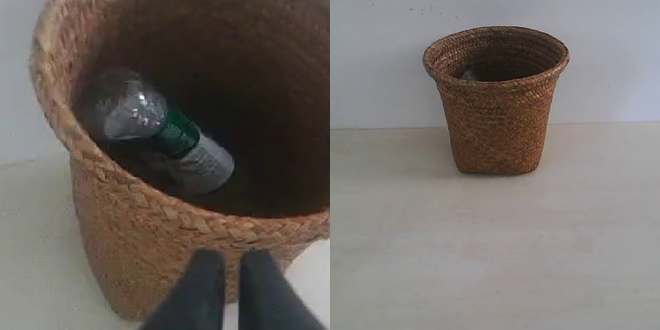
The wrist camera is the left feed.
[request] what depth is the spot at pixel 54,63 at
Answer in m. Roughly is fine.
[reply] Depth: 0.38 metres.
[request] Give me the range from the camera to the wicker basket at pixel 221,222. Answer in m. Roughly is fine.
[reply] Around 0.32 metres.
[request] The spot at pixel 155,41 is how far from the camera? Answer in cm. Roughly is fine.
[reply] It's roughly 53 centimetres from the lens.
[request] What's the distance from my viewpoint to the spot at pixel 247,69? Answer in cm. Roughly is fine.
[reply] The camera is 57 centimetres from the spot at pixel 247,69.
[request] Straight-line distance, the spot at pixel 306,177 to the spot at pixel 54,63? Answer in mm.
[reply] Looks like 274 millimetres.
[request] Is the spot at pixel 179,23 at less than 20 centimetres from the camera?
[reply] nope
